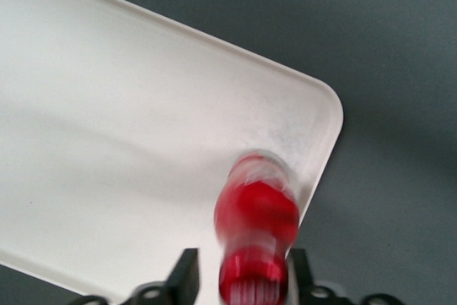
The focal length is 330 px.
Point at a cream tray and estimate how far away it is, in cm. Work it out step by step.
Position in the image: (114, 120)
Opposite edges: (62, 286), (172, 20)
Apparent size = sqrt((172 - 62)^2 + (286 - 20)^2) = 288 px
True size ≈ 27.4 cm
Depth = focal length * true size / apparent size = 330 * 27.4 / 288 = 31.4 cm
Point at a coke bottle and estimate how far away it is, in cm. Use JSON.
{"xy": [256, 221], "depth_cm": 16.6}
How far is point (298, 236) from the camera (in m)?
0.312
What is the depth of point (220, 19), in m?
0.294
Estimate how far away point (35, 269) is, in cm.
31.1
